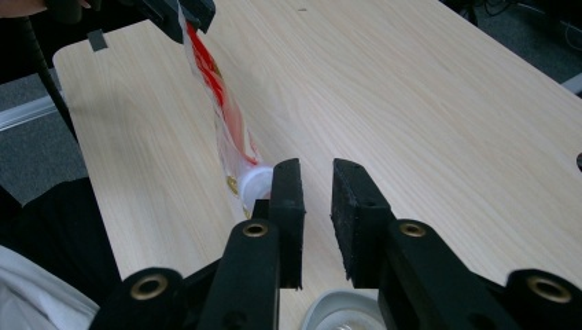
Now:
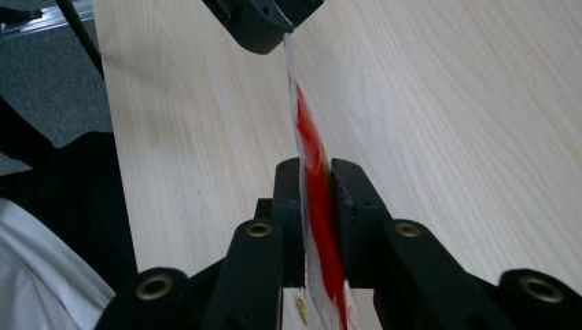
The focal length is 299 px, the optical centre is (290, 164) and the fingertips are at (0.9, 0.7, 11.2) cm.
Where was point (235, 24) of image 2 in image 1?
[167, 24]
